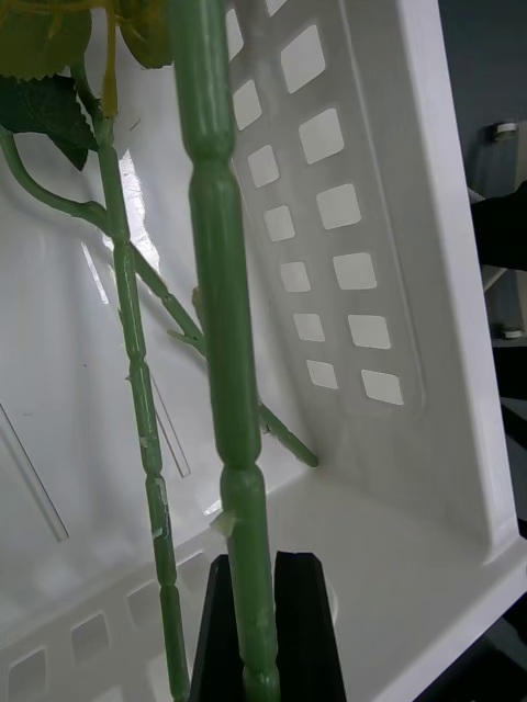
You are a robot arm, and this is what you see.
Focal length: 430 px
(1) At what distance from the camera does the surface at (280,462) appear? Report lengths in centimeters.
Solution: 23.2 cm
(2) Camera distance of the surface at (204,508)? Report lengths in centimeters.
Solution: 21.7 cm
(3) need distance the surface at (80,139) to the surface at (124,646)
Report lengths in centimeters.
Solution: 19.2 cm
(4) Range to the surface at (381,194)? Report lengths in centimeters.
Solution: 13.9 cm
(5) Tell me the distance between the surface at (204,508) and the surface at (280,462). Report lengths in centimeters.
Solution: 4.6 cm
